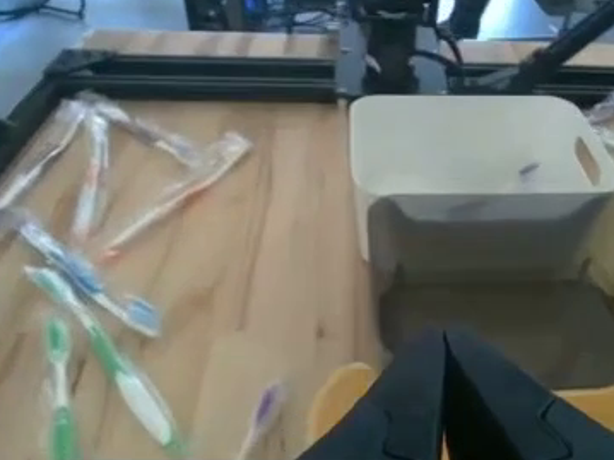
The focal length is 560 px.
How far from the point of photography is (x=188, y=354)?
0.385m

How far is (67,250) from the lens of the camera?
0.471 meters

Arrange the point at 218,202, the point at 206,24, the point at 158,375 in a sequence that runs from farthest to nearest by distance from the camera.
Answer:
the point at 206,24 → the point at 218,202 → the point at 158,375

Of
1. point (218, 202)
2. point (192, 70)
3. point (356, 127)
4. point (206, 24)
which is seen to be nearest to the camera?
point (356, 127)

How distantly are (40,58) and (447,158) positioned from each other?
2746mm

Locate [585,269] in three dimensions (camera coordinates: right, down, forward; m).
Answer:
(0.216, 0.030, 0.401)

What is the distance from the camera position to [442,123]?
48.6cm

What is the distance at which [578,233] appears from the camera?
385mm

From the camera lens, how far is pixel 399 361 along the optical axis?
86 mm

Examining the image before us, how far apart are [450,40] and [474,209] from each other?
301 millimetres

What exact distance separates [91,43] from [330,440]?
0.808 metres

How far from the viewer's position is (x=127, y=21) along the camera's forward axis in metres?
2.975

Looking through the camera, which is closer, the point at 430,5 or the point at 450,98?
the point at 450,98

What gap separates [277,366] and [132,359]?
9.6 cm

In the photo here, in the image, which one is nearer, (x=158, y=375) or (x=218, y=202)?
(x=158, y=375)

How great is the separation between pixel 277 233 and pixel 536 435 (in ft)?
1.364

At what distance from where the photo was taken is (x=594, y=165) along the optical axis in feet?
1.354

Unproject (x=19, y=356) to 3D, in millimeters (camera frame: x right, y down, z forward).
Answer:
(-186, 84, 395)

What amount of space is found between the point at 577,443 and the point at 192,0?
2.675 metres

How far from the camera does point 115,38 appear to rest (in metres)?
0.783

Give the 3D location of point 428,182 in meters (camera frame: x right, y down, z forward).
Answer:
(0.115, -0.045, 0.512)

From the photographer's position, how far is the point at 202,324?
1.324ft

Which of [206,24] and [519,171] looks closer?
[519,171]
